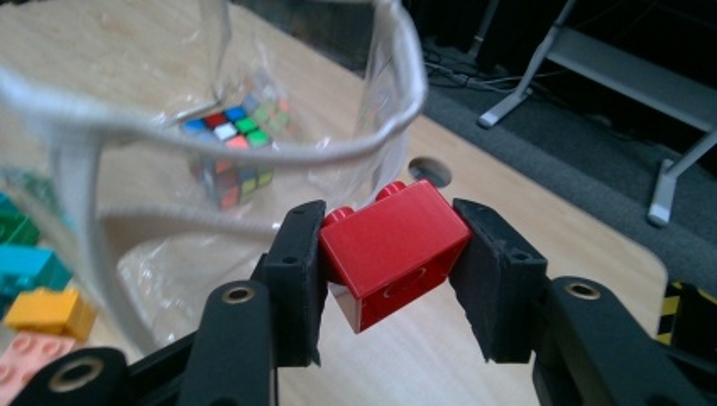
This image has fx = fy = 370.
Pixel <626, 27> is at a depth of 1.536 meters.
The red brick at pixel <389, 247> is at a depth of 0.085 meters.
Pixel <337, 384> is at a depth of 0.248 meters.
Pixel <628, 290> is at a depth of 0.350 meters.
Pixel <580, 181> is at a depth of 1.532 meters.
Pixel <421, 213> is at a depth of 0.090 meters.
